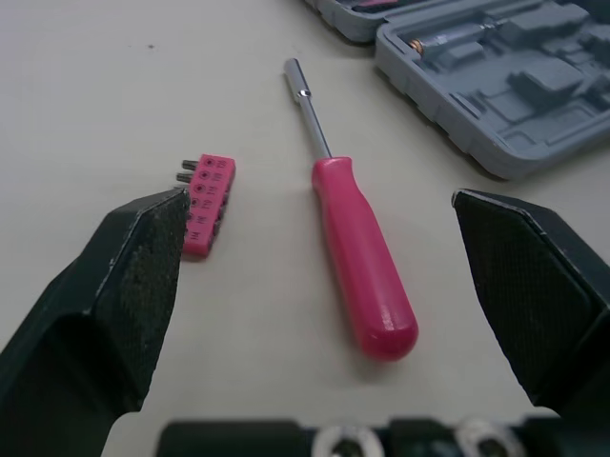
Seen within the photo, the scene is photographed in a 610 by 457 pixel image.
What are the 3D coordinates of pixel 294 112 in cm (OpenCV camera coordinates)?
(-0.6, -6.9, 22.3)

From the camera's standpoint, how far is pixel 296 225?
0.566ft

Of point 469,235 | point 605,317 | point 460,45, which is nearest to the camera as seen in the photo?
point 605,317

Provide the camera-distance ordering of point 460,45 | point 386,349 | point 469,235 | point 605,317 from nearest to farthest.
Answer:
point 605,317 < point 469,235 < point 386,349 < point 460,45

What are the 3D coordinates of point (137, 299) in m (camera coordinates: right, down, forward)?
(-0.029, 0.012, 0.064)

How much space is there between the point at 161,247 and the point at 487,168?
0.174 metres

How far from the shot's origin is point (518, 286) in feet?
0.228

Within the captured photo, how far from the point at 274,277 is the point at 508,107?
0.181m

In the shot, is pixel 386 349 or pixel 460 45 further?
pixel 460 45

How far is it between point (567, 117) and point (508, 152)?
0.079 meters

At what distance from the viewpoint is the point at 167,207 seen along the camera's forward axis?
8.1 centimetres

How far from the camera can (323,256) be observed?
6.38 inches

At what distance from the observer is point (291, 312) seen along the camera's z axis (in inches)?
5.65

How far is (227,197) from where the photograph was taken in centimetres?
17.8

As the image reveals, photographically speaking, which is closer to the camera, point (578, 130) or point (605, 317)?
point (605, 317)

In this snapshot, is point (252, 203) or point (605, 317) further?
point (252, 203)

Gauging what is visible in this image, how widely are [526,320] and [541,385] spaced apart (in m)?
0.011

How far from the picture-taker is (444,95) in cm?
20.4

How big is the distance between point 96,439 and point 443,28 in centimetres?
29.8

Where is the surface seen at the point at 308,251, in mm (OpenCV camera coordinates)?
(2, 10, 163)

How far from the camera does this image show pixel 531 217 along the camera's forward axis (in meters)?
0.069

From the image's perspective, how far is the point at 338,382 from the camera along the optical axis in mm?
129
